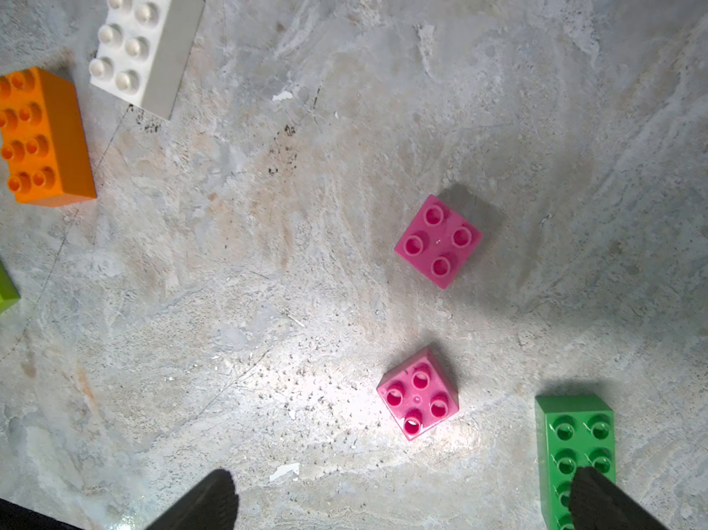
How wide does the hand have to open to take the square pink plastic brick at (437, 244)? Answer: 3.2 centimetres
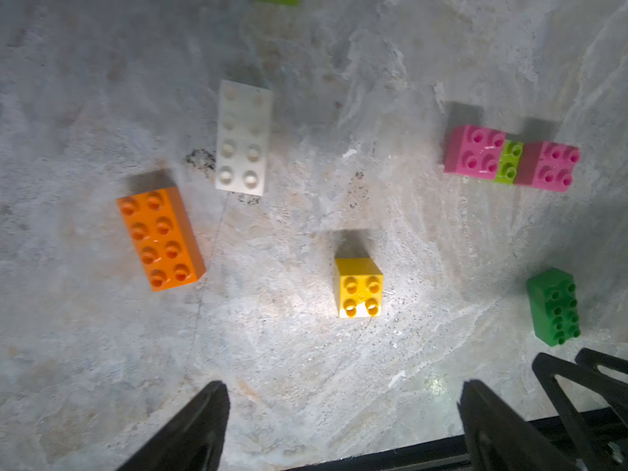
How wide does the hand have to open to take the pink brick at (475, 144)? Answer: 3.8 centimetres
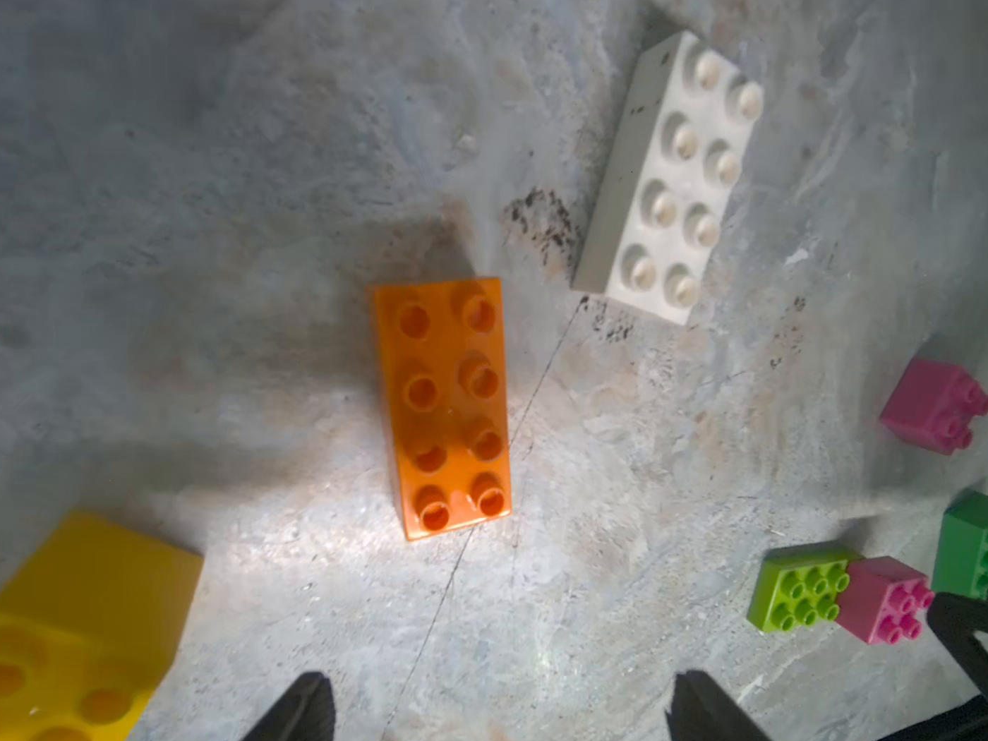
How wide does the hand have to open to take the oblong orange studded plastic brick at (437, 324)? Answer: 3.2 centimetres
